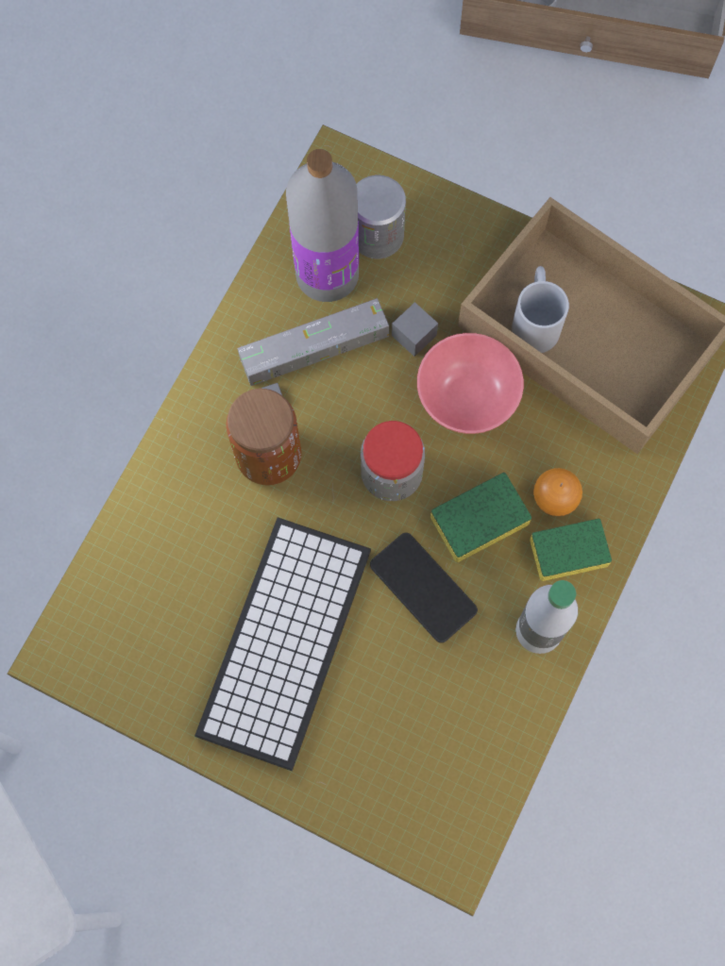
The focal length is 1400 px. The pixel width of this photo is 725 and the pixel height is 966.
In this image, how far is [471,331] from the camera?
75.05 inches

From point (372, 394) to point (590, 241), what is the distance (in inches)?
14.26

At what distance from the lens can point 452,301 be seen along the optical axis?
193.4 centimetres

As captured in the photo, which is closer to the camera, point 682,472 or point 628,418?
point 628,418

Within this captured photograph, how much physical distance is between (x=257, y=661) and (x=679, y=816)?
1.219 metres

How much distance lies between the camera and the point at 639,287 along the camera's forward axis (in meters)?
1.916

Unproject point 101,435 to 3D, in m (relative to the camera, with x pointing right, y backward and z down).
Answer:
(-0.537, -2.883, -0.098)

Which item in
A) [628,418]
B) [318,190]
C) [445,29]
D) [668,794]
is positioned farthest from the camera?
[445,29]

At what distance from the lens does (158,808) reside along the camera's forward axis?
2670 millimetres

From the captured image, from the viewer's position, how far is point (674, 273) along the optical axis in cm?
297.9

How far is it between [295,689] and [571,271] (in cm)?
69.2

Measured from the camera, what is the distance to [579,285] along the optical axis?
1.937 metres

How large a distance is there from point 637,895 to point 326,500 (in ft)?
3.970

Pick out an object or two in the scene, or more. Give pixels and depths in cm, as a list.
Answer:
- sponge (480,517): 181.2 cm
- bottle (324,227): 172.0 cm

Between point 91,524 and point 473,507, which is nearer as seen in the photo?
point 473,507

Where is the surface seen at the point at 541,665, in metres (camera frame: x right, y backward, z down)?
(0.229, -1.791, 0.233)

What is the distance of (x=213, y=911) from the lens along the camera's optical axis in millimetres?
2616

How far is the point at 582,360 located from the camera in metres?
1.905
